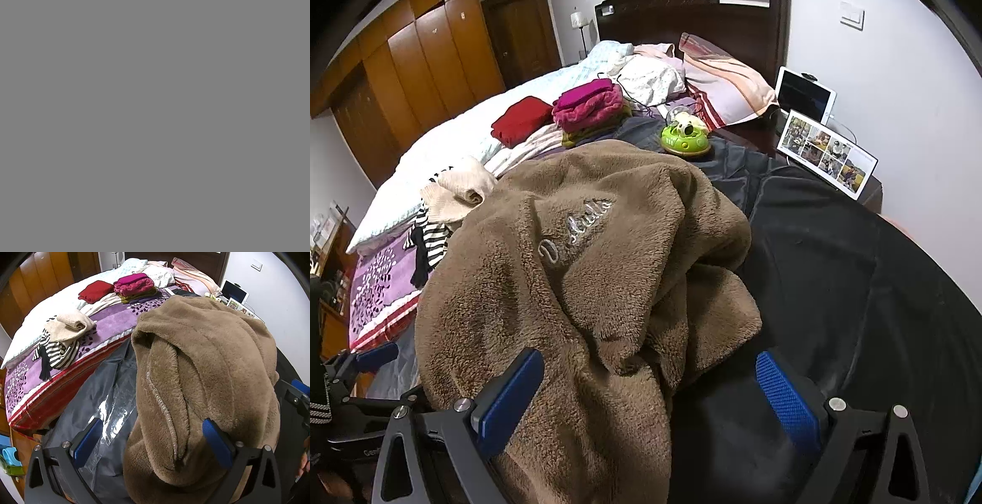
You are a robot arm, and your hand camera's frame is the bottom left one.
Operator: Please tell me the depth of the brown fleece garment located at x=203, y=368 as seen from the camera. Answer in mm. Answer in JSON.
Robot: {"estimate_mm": 89}
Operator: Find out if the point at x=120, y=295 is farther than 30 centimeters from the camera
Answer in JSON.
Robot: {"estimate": true}
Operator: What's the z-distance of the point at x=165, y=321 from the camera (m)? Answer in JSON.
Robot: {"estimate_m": 0.135}
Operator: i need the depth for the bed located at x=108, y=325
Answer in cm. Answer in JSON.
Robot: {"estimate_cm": 59.4}
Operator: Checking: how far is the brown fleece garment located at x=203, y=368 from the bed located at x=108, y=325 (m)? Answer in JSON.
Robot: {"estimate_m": 0.667}
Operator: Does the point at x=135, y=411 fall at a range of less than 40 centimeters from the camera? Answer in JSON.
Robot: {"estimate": true}
